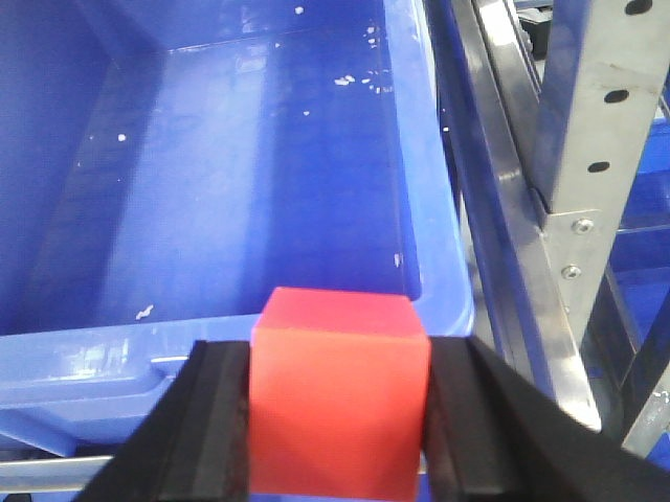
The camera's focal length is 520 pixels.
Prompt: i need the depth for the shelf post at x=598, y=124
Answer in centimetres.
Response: 29.5

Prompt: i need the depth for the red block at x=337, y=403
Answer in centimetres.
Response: 9.5

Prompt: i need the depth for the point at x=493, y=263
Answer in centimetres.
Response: 42.5

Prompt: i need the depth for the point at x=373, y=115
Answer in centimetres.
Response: 48.4

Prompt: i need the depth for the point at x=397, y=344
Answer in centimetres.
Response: 9.3

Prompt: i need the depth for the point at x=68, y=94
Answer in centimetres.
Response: 51.1

